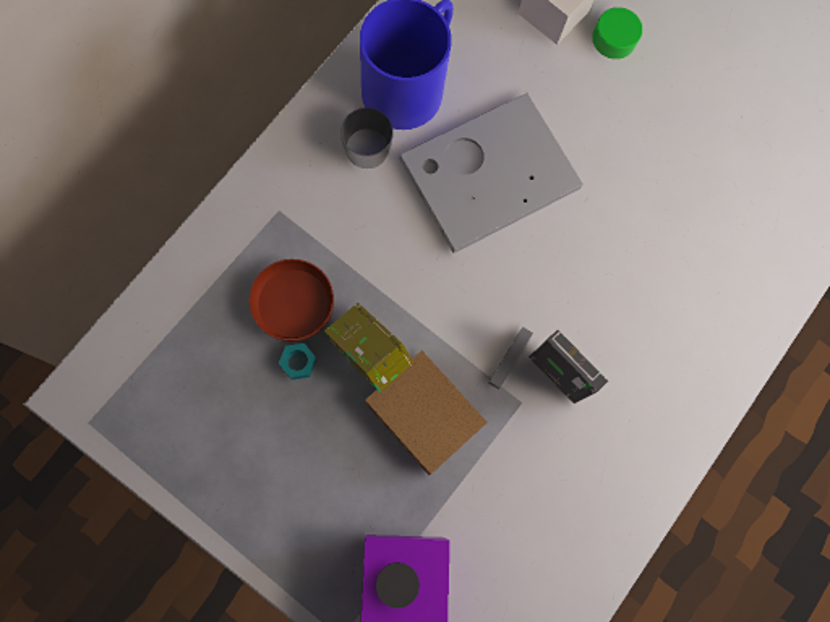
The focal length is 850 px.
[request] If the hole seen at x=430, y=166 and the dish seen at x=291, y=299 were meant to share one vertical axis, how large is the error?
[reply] Approx. 20.3 centimetres
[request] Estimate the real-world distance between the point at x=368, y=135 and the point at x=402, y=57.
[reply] Approx. 9.9 centimetres
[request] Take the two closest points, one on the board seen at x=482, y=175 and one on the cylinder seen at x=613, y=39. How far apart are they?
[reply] Approx. 10.2 centimetres
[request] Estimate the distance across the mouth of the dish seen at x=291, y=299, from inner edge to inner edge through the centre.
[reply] Approx. 8.0 centimetres
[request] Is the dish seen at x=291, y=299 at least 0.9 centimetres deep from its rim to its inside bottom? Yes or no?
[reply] Yes
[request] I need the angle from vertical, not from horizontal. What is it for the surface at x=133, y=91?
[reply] Approx. 0°
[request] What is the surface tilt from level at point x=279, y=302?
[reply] Approx. 0°
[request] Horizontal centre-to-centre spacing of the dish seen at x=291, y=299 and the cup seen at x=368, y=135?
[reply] Approx. 18.7 centimetres
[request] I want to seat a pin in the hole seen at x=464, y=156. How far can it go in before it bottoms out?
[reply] Approx. 0.7 centimetres
